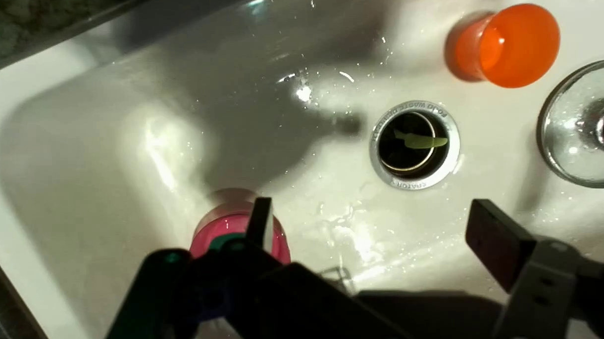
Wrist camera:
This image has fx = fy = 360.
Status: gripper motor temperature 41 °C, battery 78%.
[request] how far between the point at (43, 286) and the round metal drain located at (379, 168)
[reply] 14.5 in
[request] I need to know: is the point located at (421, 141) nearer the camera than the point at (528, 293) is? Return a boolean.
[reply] false
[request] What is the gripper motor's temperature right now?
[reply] The gripper motor is at 41 °C.
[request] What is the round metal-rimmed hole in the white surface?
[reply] It's the drain of a sink.
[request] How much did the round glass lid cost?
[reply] I can't tell its price from a photo.
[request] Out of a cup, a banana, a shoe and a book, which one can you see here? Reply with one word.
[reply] Cup
